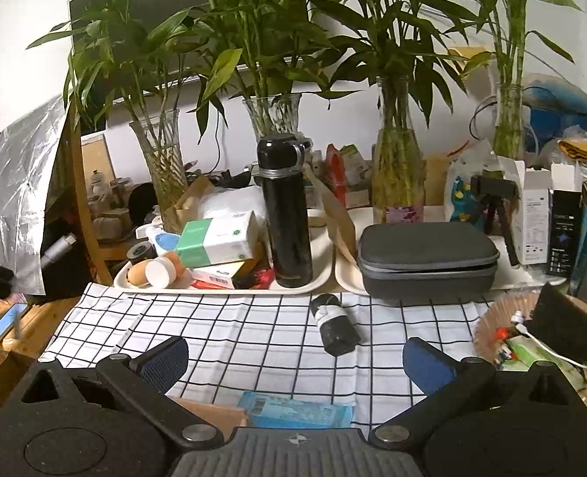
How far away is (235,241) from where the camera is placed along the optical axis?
528 mm

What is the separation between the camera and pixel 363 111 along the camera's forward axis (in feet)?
3.290

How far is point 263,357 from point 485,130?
0.980m

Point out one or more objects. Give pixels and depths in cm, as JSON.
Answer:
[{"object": "black flask", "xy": [283, 214], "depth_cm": 48.2}, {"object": "black roll", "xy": [334, 323], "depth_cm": 41.0}, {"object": "grey zip case", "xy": [426, 257], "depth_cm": 42.1}, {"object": "blue packet", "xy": [297, 412], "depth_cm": 31.6}]

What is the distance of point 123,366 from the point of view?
7.9cm

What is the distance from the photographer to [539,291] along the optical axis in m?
0.396

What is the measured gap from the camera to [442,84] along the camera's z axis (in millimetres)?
507

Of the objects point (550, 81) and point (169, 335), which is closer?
point (169, 335)

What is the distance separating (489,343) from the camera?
34.9 cm

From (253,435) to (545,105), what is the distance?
3.625 ft

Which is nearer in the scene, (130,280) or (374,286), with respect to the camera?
(374,286)

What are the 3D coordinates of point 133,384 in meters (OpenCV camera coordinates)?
(-0.040, 0.036, 0.070)

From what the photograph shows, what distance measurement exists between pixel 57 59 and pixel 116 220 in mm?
861

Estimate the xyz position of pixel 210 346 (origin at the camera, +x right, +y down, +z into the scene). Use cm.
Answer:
(-11.8, 15.2, 43.9)

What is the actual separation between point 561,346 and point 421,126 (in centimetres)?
84.1

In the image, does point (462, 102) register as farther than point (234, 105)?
No

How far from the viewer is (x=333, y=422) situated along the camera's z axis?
0.977ft

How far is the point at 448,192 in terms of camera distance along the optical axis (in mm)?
596
